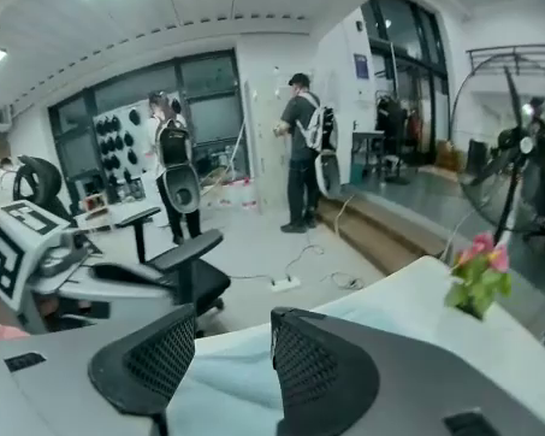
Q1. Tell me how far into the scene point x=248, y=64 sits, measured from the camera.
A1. 86 inches.

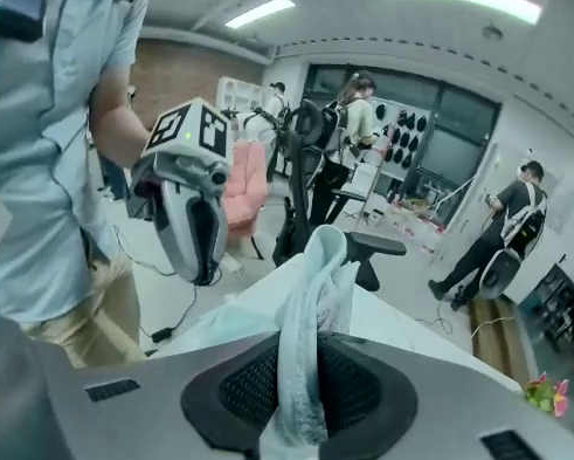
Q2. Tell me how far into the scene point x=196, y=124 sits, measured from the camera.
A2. 6 inches.

